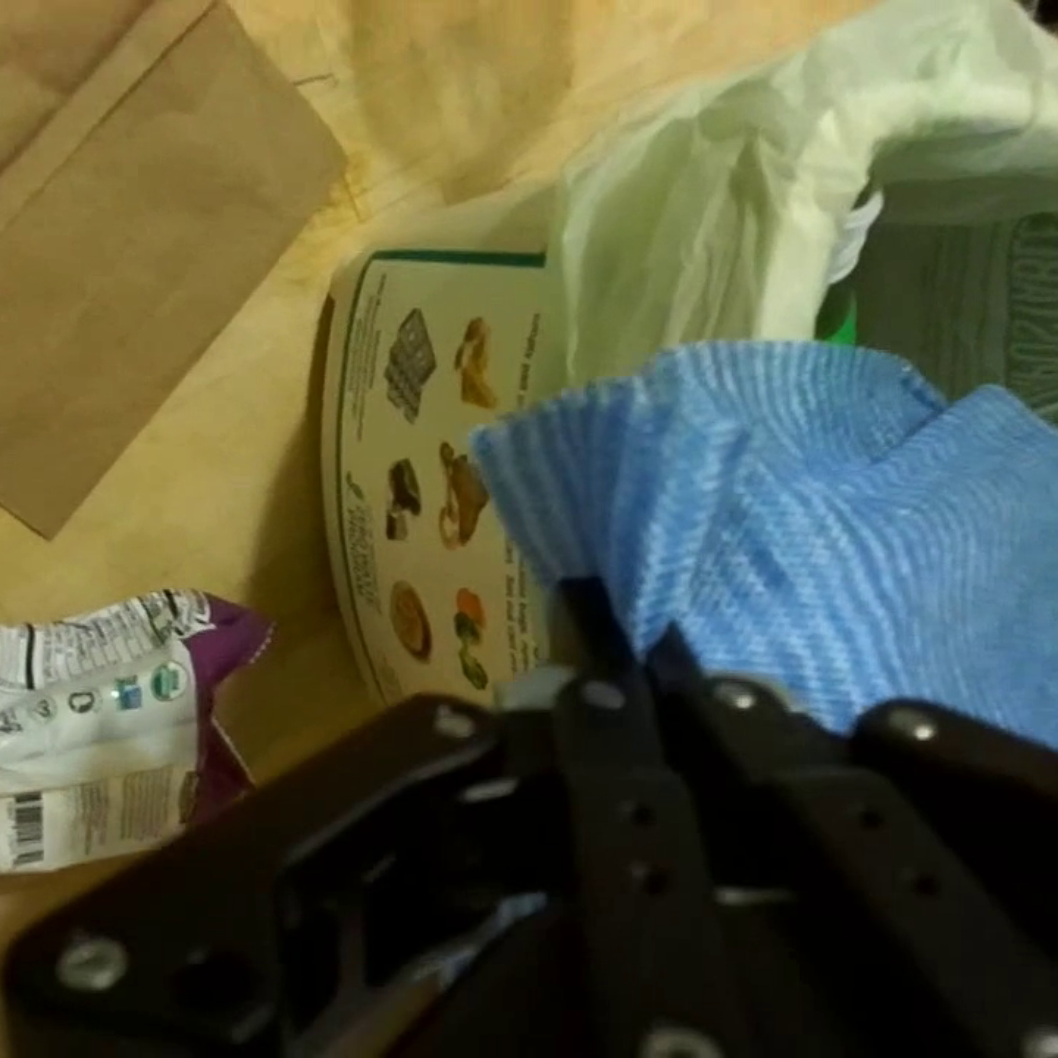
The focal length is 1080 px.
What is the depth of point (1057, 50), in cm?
23.9
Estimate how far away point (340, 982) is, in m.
0.10
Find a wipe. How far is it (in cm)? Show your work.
Pixel: (27, 754)
Opposite edges: (27, 625), (51, 869)
Size in the image = √((51 - 27)² + (869 - 625)²) = 245 px
Physical size ≈ 7.4 cm
Distance from the camera = focal length · physical size / size in the image = 1080 · 7.4 / 245 = 32.6 cm
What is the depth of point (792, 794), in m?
0.10
